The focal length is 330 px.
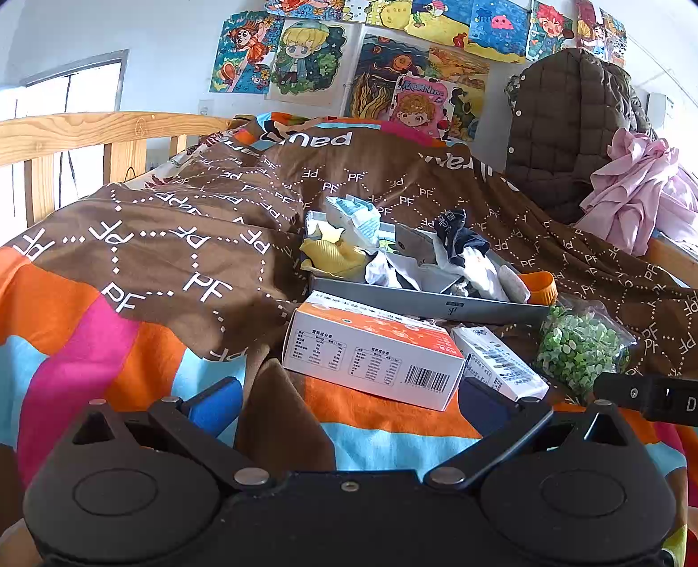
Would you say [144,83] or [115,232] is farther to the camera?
[144,83]

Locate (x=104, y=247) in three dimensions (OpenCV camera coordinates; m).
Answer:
(-0.195, -0.031, 0.214)

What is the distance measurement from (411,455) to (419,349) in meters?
0.073

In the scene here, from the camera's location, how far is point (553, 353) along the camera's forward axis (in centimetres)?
33.4

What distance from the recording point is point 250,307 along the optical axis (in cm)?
27.9

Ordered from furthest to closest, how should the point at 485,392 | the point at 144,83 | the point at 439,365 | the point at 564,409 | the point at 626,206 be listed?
the point at 144,83 > the point at 626,206 > the point at 564,409 > the point at 439,365 > the point at 485,392

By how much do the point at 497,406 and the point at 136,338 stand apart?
0.698 feet

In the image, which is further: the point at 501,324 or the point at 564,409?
the point at 501,324

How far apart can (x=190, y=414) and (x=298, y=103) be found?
4.268 feet

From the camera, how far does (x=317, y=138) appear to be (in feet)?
2.661

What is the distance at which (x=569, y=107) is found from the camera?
755 mm

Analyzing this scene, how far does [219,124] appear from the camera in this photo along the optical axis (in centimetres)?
90.3

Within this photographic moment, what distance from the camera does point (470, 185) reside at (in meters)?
0.777

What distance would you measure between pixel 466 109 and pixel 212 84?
1027 mm

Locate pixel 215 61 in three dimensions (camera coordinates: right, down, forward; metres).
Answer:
(-0.540, -0.909, 1.059)

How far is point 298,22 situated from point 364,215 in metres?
1.175

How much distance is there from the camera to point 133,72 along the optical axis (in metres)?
1.037

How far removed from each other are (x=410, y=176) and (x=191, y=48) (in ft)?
3.690

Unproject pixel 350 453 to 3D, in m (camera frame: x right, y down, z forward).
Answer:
(0.001, 0.098, 0.175)

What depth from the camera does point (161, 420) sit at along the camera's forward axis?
7.5cm

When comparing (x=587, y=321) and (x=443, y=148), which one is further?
(x=443, y=148)

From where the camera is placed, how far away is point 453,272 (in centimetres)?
38.7

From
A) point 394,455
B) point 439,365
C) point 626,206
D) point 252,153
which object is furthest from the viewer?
point 252,153
